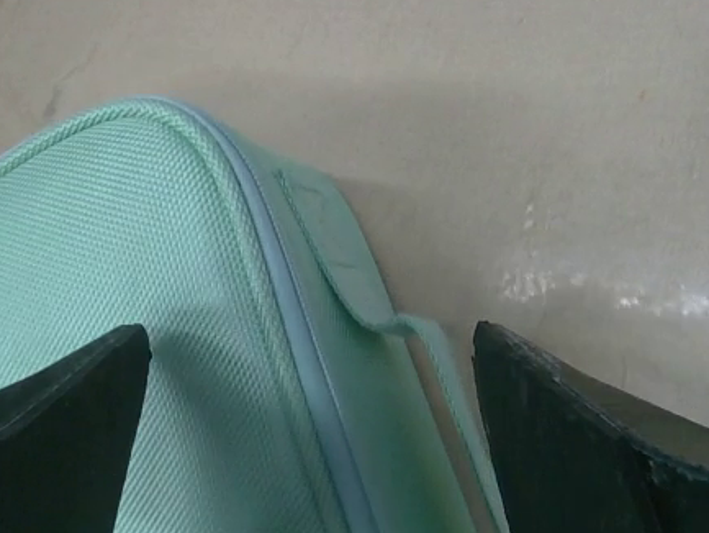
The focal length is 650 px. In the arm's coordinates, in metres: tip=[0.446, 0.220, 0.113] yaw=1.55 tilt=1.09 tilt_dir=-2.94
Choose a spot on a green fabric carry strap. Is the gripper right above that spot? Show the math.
Green fabric carry strap: at (326, 241)
Spot straight below the gripper: (306, 338)
Error right in the picture ≈ -0.007 m (measured parallel to the ground, though from here the point appears right of the landing spot)
Error up in the picture ≈ 0.029 m
Picture right, in the arm's axes = (cos(yaw), sin(yaw)) = (cos(1.55), sin(1.55)) = (0.021, 1.000)
Picture up, in the arm's axes = (-sin(yaw), cos(yaw)) = (-1.000, 0.021)
Move = error right × picture right + error up × picture up = -0.007 × (0.021, 1.000) + 0.029 × (-1.000, 0.021) = (-0.029, -0.006) m
Goal = tip + move = (0.446, 0.220) + (-0.029, -0.006) = (0.417, 0.214) m
Length of the move = √((-0.029)² + (-0.006)²) = 0.030 m
Lined up (within 0.02 m)? 0.030 ≥ 0.02, so no
